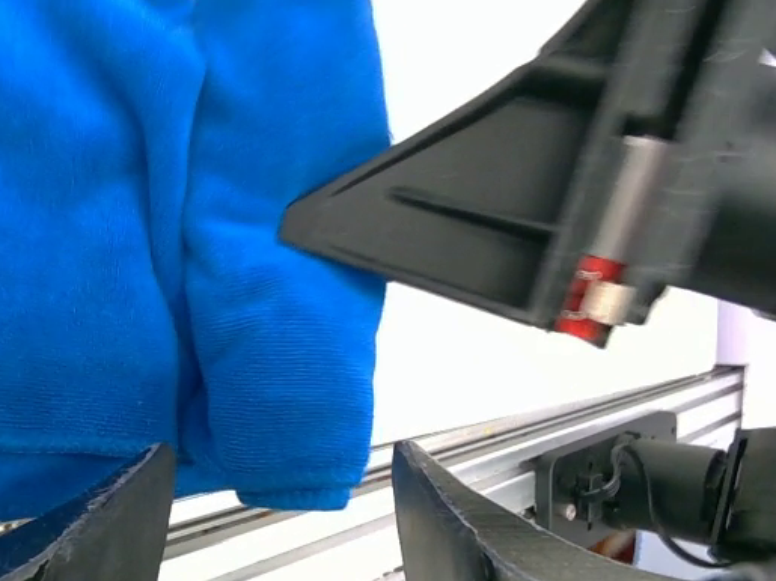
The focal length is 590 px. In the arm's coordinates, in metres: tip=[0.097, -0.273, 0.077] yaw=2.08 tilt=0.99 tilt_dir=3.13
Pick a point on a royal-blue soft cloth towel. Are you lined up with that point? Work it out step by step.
Royal-blue soft cloth towel: pixel (64, 288)
Where the gripper would land, going straight down: (233, 448)
Gap right in the image ~ -0.039 m
Gap up in the image ~ 0.045 m
Image right, in the arm's axes = (cos(yaw), sin(yaw)) = (cos(2.08), sin(2.08)) = (-0.487, 0.873)
Image up, in the arm's axes = (-sin(yaw), cos(yaw)) = (-0.873, -0.487)
Move = gap right * image right + gap up * image up = -0.039 * (-0.487, 0.873) + 0.045 * (-0.873, -0.487) = (-0.020, -0.056) m
Goal = tip + move = (0.097, -0.273) + (-0.020, -0.056) = (0.077, -0.329) m
Length of the move = sqrt((-0.020)**2 + (-0.056)**2) = 0.059 m
Lined up (within 0.02 m)? 0.059 >= 0.02, so no
